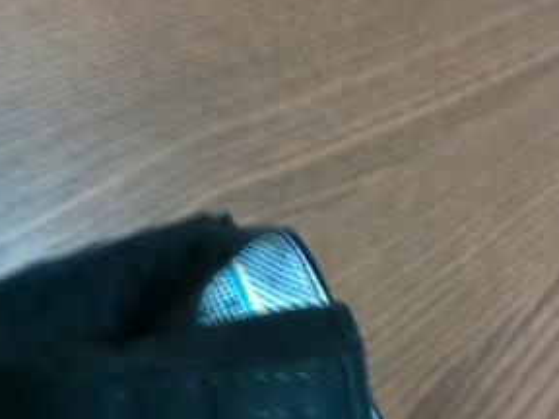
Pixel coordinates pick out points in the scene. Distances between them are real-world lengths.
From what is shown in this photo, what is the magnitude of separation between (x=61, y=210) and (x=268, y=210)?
0.07 m

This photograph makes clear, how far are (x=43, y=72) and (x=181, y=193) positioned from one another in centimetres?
5.8

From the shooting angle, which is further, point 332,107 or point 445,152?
point 445,152

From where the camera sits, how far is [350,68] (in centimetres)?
26.2

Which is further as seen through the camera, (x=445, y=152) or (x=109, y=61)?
(x=445, y=152)

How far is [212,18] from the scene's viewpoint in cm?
23.3

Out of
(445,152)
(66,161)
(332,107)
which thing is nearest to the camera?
(66,161)

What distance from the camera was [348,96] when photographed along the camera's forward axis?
0.26 metres

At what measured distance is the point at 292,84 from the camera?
0.802 ft

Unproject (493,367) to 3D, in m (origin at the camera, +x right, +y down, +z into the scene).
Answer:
(0.087, 0.065, 0.262)

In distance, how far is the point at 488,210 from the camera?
283 millimetres

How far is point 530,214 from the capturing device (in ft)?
0.97

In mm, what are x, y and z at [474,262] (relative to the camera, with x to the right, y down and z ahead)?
(81, 23, 271)

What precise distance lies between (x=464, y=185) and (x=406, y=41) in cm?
6.7

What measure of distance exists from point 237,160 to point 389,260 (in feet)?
0.24

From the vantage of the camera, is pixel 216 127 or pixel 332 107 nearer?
pixel 216 127

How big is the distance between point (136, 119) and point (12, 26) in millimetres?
48

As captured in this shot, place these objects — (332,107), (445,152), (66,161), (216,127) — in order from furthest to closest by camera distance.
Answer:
(445,152) > (332,107) > (216,127) > (66,161)

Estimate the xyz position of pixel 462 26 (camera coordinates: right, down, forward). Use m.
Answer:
(0.084, -0.084, 0.305)

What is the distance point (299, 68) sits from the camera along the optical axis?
0.25 meters

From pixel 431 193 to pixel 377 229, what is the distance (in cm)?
3.5

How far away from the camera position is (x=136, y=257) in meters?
0.18

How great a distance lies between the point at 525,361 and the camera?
272 millimetres
